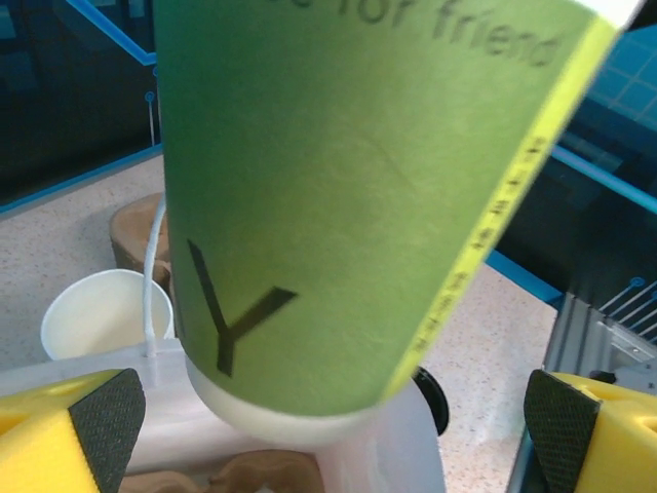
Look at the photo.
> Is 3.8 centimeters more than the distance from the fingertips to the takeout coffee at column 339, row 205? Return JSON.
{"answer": false}
